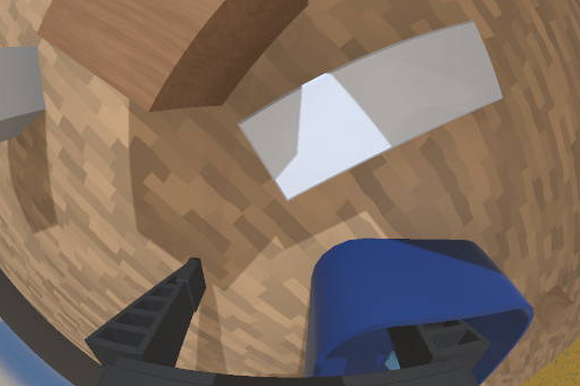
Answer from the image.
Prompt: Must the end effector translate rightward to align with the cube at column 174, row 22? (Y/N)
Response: N

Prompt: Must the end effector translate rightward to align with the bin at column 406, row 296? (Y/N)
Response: Y

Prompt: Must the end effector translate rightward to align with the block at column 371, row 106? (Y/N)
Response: Y

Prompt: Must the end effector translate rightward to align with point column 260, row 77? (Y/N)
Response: N

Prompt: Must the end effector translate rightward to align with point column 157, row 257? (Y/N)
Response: N

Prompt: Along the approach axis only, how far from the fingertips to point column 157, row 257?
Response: roughly 1.5 centimetres

